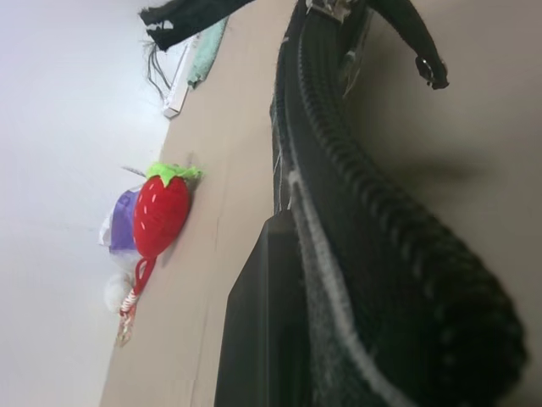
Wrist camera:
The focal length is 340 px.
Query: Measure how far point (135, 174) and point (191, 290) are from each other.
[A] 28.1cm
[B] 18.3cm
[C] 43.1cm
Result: [C]
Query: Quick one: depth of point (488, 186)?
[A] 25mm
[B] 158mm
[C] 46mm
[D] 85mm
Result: [D]
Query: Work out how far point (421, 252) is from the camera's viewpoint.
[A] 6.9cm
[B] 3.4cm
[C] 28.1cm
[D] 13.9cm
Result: [A]
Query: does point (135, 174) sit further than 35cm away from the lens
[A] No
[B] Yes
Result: [B]
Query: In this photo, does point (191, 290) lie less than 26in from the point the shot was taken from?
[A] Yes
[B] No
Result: [A]
